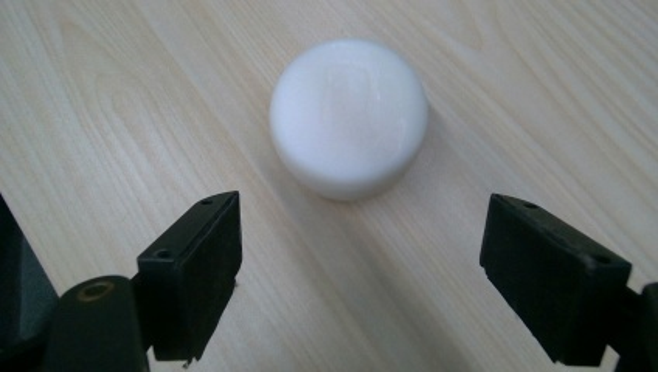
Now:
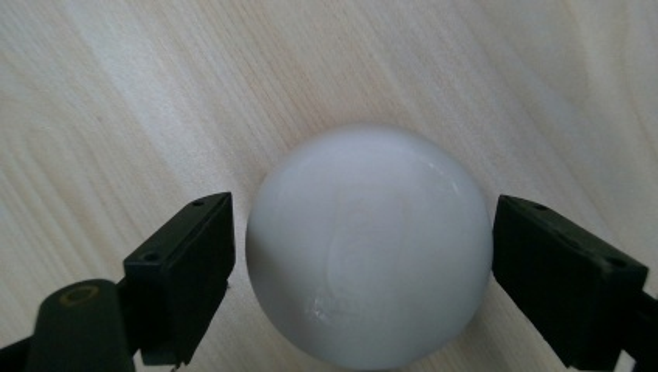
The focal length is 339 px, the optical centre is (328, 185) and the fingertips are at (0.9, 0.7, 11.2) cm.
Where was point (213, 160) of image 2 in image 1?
[241, 101]
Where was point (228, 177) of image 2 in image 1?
[252, 113]
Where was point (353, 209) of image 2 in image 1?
[336, 80]
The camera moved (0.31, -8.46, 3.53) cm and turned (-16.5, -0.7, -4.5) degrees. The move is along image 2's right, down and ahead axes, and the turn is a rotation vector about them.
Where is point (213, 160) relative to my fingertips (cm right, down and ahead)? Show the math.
Match in image 1: (241, 101)
Lens distortion: small
Without the rotation = (241, 101) rotated by (16.5, 0.7, 4.5) degrees = (246, -21)
Shift in y = -21 - 160 = -181 px
Pixels from centre = -21 - 185 = -206 px
Depth = (focal length * move down - pixels from centre * move ahead) / shift = (339 * (-8.46) - (-206) * 3.53) / (-181) = (-2867.94 - (-727.18)) / (-181) = -2140.76 / (-181) = 11.8 cm
Right of the camera = (x - centre x) * depth / focal length = (213 - 328) * 11.8 / 339 = -4.0 cm
Down from the camera = (y - centre y) * depth / focal length = (160 - 185) * 11.8 / 339 = -0.9 cm
Offset = (right, down, depth) - fingertips = (-4.0, -0.9, 11.8) - (0.9, 0.7, 11.2) = (-4.9, -1.6, 0.6) cm
Would closing now pinch that exact spot? maybe
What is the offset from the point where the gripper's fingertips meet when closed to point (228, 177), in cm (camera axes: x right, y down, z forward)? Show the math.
Match in image 1: (252, 113)
Lens distortion: small
Without the rotation = (252, 113) rotated by (16.5, 0.7, 4.5) degrees = (259, -5)
Shift in y = -5 - 177 = -182 px
Pixels from centre = -5 - 185 = -190 px
Depth = (focal length * move down - pixels from centre * move ahead) / shift = (339 * (-8.46) - (-190) * 3.53) / (-182) = (-2867.94 - (-670.7)) / (-182) = -2197.24 / (-182) = 12.1 cm
Right of the camera = (x - centre x) * depth / focal length = (228 - 328) * 12.1 / 339 = -3.6 cm
Down from the camera = (y - centre y) * depth / focal length = (177 - 185) * 12.1 / 339 = -0.3 cm
Offset = (right, down, depth) - fingertips = (-3.6, -0.3, 12.1) - (0.9, 0.7, 11.2) = (-4.5, -1.0, 0.9) cm
Would closing now pinch that exact spot? maybe
